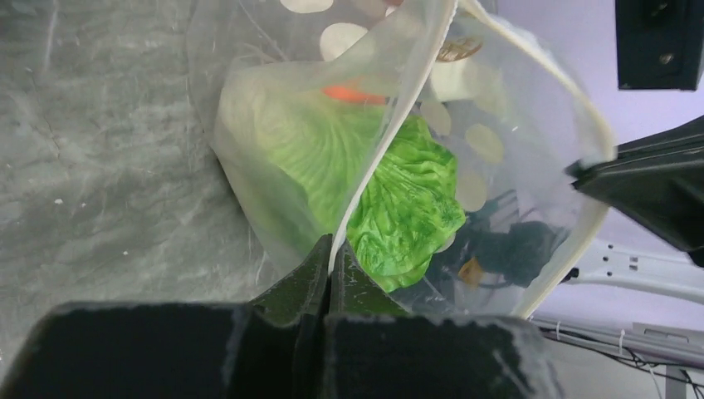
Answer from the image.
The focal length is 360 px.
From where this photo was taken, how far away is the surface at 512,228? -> 0.204 metres
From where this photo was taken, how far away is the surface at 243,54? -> 0.273 metres
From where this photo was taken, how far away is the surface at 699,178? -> 0.143 metres
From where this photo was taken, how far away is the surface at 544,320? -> 0.769 metres
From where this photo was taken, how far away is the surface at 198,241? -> 0.248 metres
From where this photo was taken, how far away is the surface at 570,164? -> 0.164 metres
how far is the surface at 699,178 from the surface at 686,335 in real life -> 0.742 metres
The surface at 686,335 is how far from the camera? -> 0.653 metres
